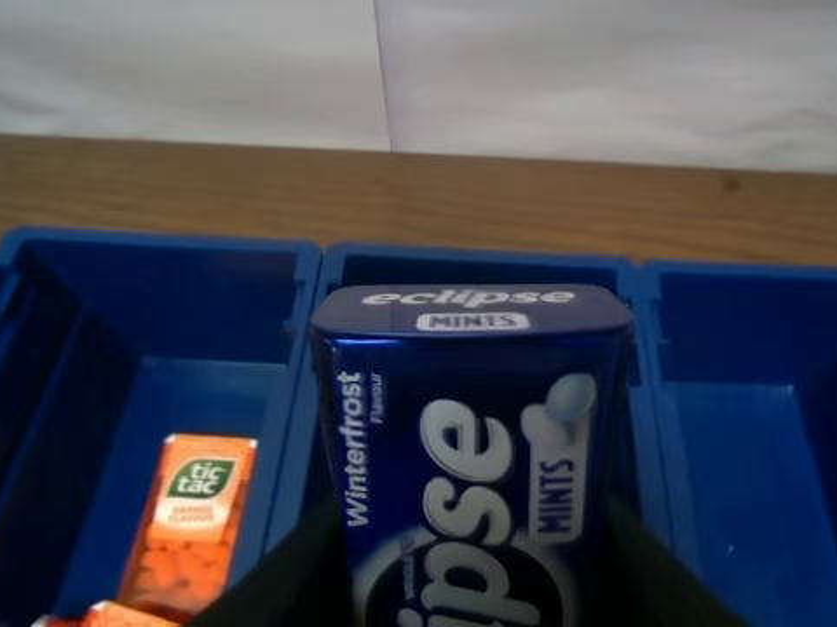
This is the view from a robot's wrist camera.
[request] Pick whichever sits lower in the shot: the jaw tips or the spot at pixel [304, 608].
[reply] In the shot, the spot at pixel [304, 608] appears lower than the jaw tips.
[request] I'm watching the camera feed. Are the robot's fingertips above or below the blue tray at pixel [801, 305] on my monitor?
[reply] In the shot, the robot's fingertips are below the blue tray at pixel [801, 305].
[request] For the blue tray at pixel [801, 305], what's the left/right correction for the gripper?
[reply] Around 10.8 cm to the right.
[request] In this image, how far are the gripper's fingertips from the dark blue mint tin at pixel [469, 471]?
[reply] 3.3 cm in a straight line.
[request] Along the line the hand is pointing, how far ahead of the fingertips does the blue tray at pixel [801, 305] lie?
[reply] 10.6 cm ahead.
